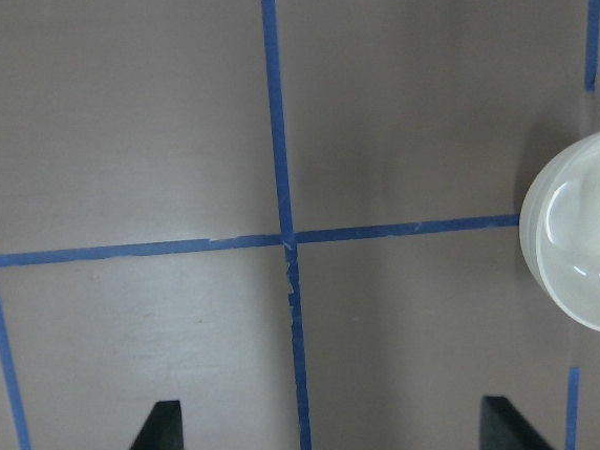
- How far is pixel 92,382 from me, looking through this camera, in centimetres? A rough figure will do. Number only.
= 40
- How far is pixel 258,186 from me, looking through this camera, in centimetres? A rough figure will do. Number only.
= 38
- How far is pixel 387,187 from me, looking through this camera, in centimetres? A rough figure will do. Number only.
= 39
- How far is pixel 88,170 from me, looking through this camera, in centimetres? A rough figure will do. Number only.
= 37
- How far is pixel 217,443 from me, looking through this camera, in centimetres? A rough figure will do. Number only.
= 42
